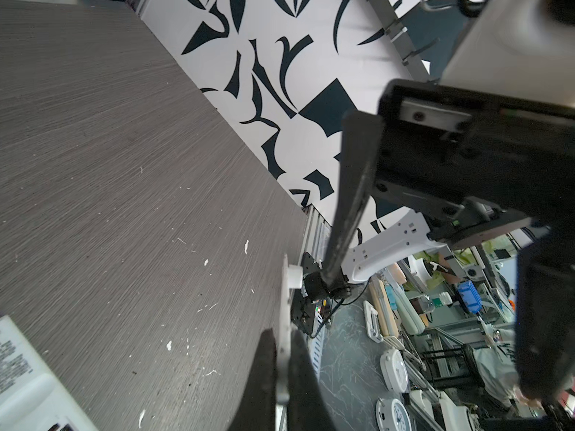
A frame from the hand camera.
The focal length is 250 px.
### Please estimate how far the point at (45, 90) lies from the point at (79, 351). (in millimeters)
About 355 millimeters.

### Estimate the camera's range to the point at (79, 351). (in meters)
About 0.276 meters.

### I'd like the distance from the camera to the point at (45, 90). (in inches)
About 13.9 inches.

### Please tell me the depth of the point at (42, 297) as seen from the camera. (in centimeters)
About 26.9 centimeters.

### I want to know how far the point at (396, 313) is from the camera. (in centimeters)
About 87.0 centimeters.

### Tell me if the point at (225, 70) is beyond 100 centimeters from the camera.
No.

